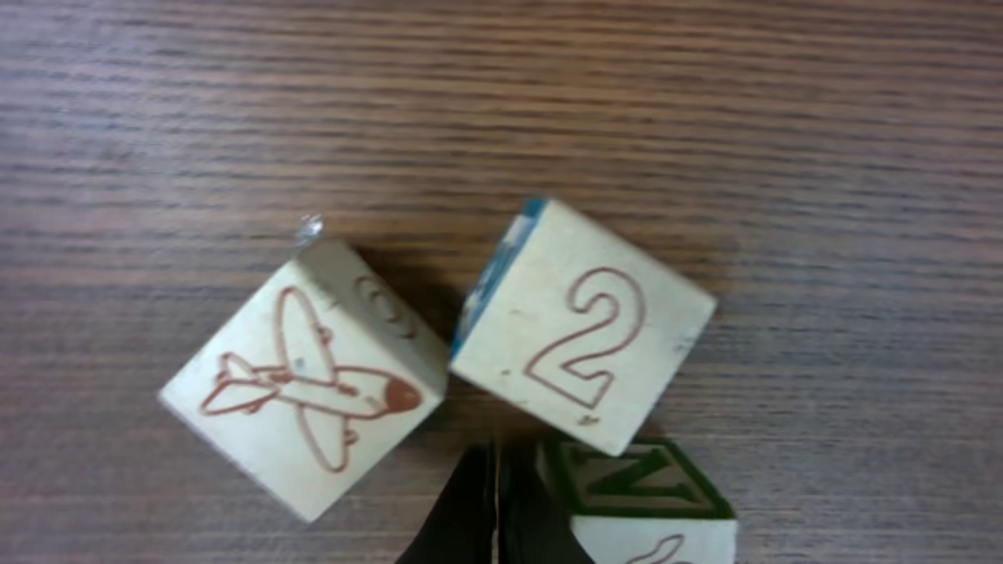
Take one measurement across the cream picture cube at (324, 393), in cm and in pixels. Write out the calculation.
Real size ≈ 3.0 cm
Edge pixels: (239, 308), (384, 453)
Apparent size = √((384 − 239)² + (453 − 308)²) = 205 px
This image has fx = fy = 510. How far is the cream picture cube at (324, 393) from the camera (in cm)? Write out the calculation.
Depth = focal length × real size / apparent size = 510 × 3.0 / 205 = 7.5 cm
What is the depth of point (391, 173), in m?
0.099
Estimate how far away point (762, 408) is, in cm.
11.2
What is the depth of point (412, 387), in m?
0.074
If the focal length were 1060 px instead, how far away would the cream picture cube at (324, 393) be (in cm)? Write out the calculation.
Depth = focal length × real size / apparent size = 1060 × 3.0 / 205 = 15.5 cm
